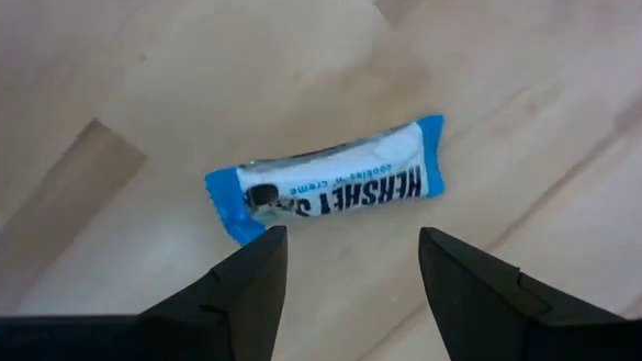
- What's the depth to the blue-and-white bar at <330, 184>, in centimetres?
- About 12.5cm.
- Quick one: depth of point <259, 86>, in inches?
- Somewhere near 5.1in.
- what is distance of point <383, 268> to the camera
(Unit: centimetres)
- Somewhere near 16.7cm.
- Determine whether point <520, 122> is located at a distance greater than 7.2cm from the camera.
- Yes
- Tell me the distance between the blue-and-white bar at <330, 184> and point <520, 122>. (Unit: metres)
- Best guess: 0.088m.
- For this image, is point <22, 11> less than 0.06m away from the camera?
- No
